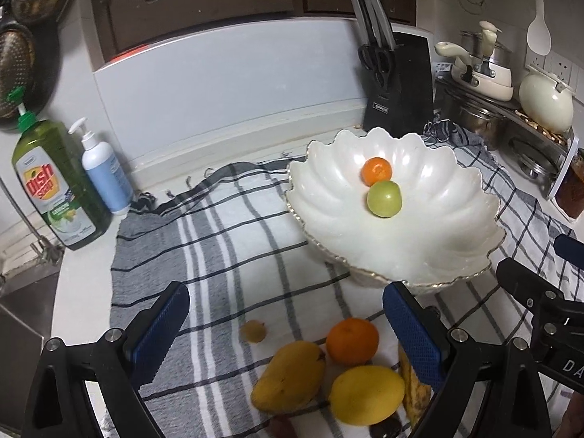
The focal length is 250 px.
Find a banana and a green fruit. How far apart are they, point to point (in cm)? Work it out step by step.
Banana: at (417, 392), depth: about 14.8 cm
Green fruit: at (384, 196), depth: about 29.1 cm
Difference across the image: about 17.4 cm
Depth difference = 29.1 - 14.8 = 14.3 cm
Total distance = sqrt(difference across the image^2 + depth difference^2) = sqrt(17.4^2 + 14.3^2) = 22.5 cm
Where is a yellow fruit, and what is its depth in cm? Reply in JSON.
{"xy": [366, 394], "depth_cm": 13.8}
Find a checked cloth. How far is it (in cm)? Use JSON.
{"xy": [227, 238], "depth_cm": 32.6}
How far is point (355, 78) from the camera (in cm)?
47.5
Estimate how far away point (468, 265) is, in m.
0.210
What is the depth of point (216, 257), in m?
0.303
